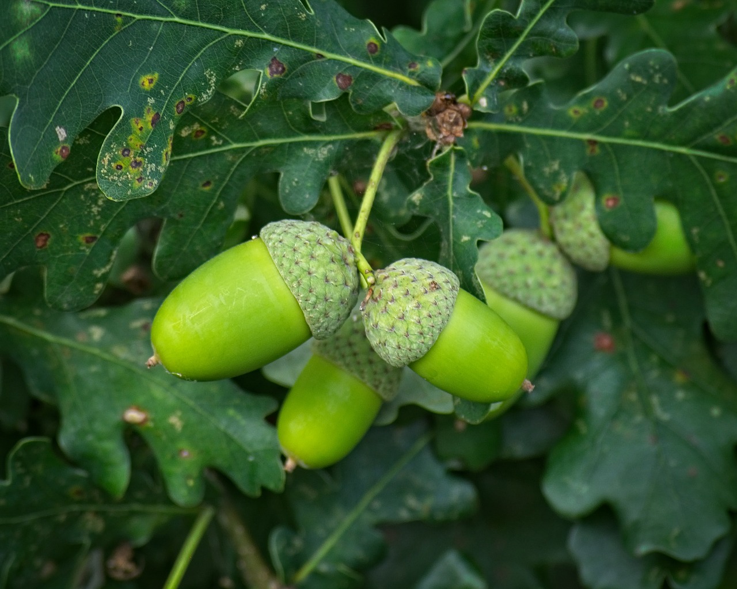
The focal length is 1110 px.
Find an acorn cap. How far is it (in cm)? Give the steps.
Position in the image: (315, 270)
Opposite edges: (286, 219), (342, 323)
Size in the image = sqrt((342 - 286)^2 + (323 - 219)^2) = 118 px
Physical size: about 1.6 cm
Depth = focal length * physical size / size in the image = 1110 * 1.6 / 118 = 15.1 cm
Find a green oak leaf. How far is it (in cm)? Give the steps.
Position in the image: (457, 215)
Opposite edges: (439, 155), (479, 297)
Size in the image = sqrt((479 - 439)^2 + (297 - 155)^2) = 148 px
Physical size: about 2.1 cm
Depth = focal length * physical size / size in the image = 1110 * 2.1 / 148 = 15.8 cm
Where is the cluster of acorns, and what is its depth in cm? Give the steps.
Position in the image: (369, 335)
Opposite edges: (152, 339), (572, 310)
Size in the image = sqrt((572 - 152)^2 + (339 - 310)^2) = 421 px
Physical size: about 5.6 cm
Depth = focal length * physical size / size in the image = 1110 * 5.6 / 421 = 14.8 cm
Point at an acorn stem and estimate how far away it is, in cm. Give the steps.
Position in the image: (373, 189)
Opposite edges: (361, 273), (394, 130)
Size in the image = sqrt((394 - 361)^2 + (273 - 130)^2) = 147 px
Physical size: about 2.1 cm
Depth = focal length * physical size / size in the image = 1110 * 2.1 / 147 = 15.9 cm
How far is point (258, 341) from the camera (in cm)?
14.4
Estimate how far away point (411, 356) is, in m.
0.14
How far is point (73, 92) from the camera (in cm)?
14.6
